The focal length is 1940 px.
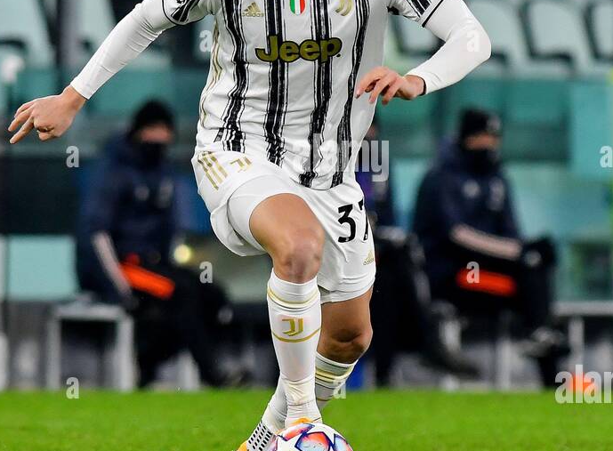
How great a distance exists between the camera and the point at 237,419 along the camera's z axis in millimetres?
9380

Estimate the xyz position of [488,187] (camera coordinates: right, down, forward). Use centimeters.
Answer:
(113, -24, 1200)

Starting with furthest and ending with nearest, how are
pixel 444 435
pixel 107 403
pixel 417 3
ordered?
pixel 107 403 > pixel 444 435 > pixel 417 3

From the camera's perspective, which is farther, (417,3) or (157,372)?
(157,372)

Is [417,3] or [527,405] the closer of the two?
[417,3]

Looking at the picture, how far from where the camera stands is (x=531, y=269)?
12.0 metres

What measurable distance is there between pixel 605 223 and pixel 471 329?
1162 mm

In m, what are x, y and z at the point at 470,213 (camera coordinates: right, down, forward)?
(1.01, -0.08, 11.92)

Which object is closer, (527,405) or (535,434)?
(535,434)

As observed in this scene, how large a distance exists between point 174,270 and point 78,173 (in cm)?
91

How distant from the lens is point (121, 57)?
602 centimetres

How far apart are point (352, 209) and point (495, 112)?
6360mm

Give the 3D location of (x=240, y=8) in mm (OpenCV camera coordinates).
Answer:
(-200, -659, 5875)

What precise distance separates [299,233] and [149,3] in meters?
0.92

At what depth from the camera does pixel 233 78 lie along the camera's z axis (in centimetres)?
603

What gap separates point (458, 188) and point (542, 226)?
2.53 ft

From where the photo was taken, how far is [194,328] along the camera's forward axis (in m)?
11.6

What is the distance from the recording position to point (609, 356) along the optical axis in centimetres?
1207

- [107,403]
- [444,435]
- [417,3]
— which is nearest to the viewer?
[417,3]

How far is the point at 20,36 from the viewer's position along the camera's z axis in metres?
11.7

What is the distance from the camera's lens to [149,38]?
6034 millimetres

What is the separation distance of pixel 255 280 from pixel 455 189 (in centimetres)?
138

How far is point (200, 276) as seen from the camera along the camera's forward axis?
1176 cm
